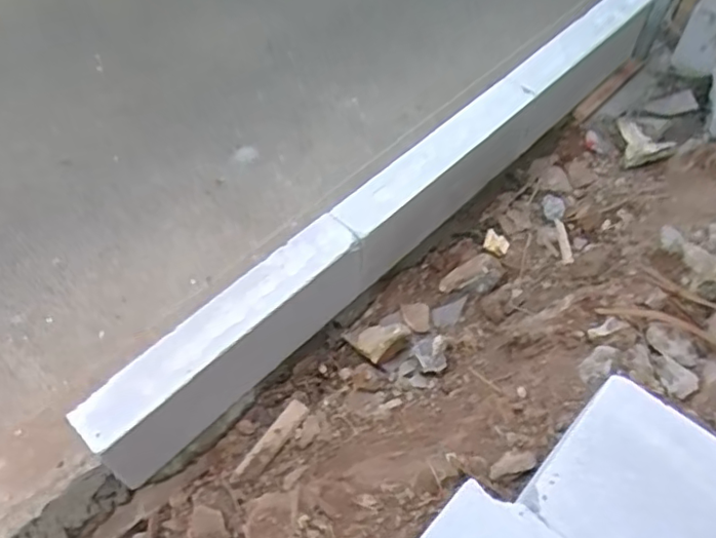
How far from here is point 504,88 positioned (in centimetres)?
139.3

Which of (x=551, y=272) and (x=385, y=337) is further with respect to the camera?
(x=551, y=272)

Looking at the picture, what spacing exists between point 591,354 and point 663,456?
0.336 m

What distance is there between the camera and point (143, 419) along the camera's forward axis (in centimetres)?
96.8

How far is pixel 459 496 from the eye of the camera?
0.655 metres

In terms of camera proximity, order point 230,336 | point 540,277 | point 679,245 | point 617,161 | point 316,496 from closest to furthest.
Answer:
point 316,496 < point 230,336 < point 679,245 < point 540,277 < point 617,161

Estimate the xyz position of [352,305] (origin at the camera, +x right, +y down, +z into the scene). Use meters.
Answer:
(-0.012, 0.076, 1.288)

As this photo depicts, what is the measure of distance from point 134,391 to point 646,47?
1.539 metres

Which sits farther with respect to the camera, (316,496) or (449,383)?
(449,383)

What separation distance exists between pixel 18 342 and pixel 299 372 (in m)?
1.301

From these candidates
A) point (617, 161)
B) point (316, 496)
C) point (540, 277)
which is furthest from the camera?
point (617, 161)

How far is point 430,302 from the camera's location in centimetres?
133.6

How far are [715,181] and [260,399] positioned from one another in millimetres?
1048

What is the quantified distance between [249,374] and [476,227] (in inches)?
24.63

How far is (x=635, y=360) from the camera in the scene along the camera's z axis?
0.970 meters

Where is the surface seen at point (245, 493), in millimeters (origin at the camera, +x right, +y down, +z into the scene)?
(-198, 395, 1091)

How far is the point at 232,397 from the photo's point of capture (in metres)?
1.144

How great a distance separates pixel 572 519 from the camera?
0.650 meters

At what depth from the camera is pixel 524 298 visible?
128.8 centimetres

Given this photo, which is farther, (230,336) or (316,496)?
(230,336)

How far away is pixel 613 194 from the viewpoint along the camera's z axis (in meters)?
1.433

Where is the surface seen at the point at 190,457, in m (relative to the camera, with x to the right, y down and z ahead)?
(-0.305, 0.343, 1.126)

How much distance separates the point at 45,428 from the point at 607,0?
197.4cm
